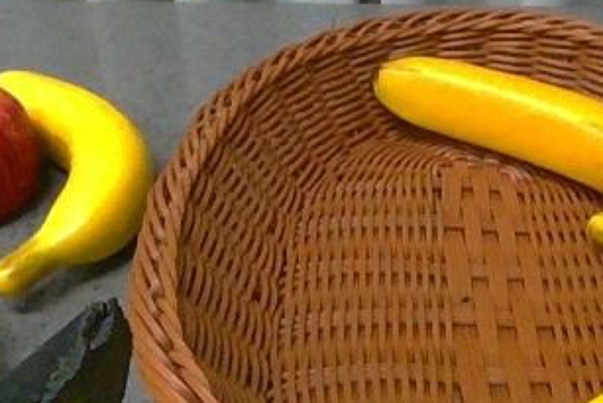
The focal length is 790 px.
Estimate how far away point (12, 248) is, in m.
0.365
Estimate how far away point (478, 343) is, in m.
0.300
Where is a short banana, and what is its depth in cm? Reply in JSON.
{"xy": [93, 219], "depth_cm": 33.4}
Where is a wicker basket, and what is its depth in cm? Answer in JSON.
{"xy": [372, 301], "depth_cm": 31.9}
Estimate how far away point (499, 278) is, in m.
0.331
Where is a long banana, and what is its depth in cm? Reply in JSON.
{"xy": [564, 130], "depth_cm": 36.5}
